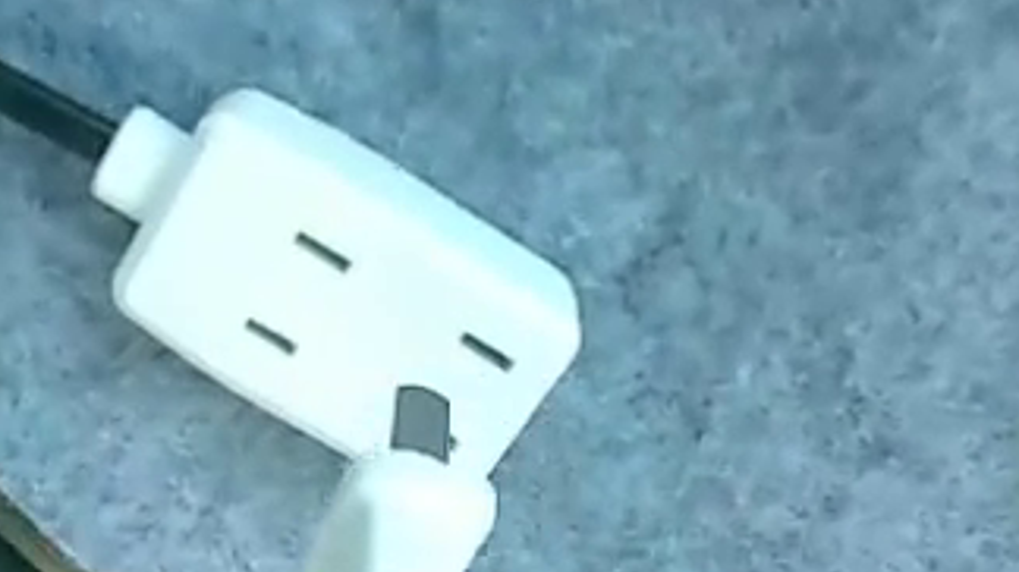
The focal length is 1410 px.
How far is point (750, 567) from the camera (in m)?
0.194
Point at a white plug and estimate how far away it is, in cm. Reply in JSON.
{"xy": [294, 262], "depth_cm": 15.8}
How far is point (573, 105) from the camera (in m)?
0.167
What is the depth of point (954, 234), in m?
0.173
